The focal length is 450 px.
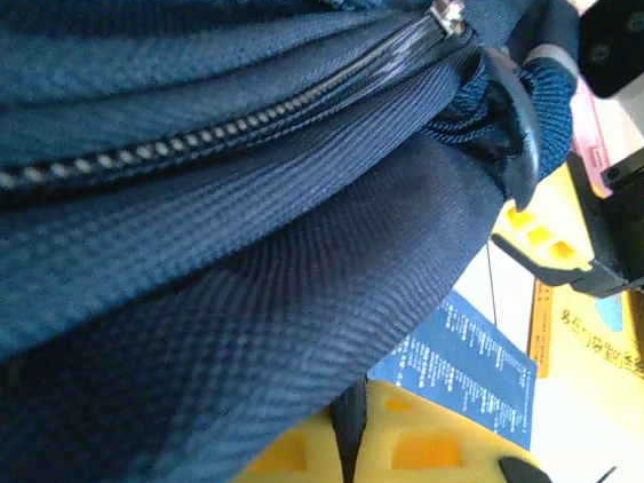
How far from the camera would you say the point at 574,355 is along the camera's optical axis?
297 mm

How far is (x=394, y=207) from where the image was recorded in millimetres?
83

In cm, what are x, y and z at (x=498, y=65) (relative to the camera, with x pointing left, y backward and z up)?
(-4.2, -10.6, 4.2)

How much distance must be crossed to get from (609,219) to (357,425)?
17.3 centimetres

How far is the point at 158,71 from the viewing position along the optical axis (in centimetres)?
6.3

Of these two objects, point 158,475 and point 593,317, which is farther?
point 593,317

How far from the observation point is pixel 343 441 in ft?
0.223

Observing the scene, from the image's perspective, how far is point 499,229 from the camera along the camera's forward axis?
17.6 centimetres

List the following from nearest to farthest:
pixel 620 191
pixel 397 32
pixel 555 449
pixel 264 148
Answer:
pixel 264 148 < pixel 397 32 < pixel 620 191 < pixel 555 449

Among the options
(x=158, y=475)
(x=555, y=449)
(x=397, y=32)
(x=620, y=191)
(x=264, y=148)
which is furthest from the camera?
(x=555, y=449)

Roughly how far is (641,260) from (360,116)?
15.3 cm

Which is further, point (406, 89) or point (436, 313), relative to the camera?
point (436, 313)

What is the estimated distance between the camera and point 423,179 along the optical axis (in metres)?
0.092

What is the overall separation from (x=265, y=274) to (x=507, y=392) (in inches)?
8.52

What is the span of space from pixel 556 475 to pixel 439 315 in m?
0.174

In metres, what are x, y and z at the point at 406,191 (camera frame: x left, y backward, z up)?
(-0.016, -0.087, 0.010)

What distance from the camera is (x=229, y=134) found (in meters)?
0.069

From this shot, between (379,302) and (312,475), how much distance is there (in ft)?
0.084

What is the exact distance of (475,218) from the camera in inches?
3.94

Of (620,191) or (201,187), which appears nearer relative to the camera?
(201,187)

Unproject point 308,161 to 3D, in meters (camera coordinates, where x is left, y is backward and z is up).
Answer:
(0.002, -0.074, 0.013)

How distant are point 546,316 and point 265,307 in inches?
11.21

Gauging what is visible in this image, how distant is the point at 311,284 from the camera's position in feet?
0.212
